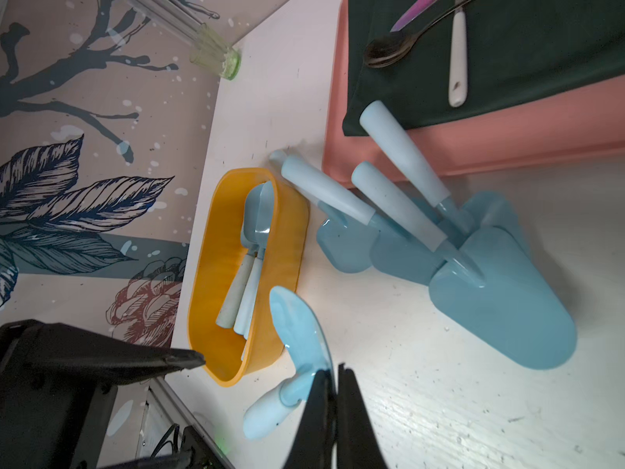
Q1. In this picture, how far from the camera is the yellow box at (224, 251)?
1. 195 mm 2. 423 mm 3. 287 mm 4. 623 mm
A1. 2.

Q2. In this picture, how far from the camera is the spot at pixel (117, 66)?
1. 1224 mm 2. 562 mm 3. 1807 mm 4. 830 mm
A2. 2.

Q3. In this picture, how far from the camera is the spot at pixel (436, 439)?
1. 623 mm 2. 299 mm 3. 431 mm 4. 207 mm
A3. 4.

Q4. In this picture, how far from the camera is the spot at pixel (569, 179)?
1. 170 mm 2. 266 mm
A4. 1.

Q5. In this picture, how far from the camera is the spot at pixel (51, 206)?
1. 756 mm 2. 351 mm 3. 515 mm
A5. 3.

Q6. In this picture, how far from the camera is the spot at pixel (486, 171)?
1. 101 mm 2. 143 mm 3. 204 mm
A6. 3.

